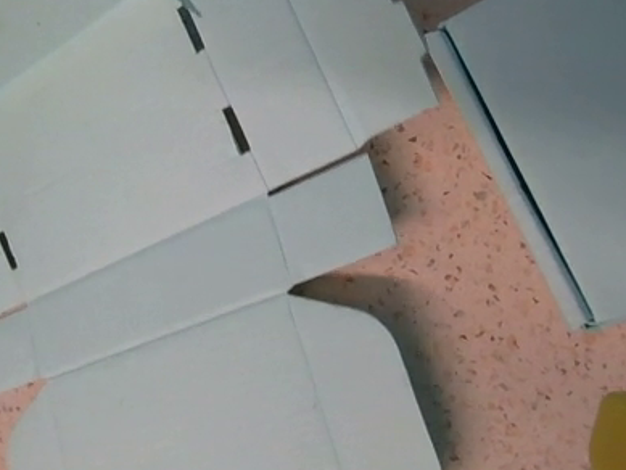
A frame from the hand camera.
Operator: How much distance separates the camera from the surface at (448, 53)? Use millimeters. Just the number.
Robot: 197
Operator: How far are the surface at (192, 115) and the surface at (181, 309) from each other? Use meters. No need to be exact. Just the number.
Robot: 0.08
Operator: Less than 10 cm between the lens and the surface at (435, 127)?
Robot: Nope
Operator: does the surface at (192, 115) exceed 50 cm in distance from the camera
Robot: Nope
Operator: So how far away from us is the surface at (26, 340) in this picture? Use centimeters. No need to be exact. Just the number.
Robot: 31
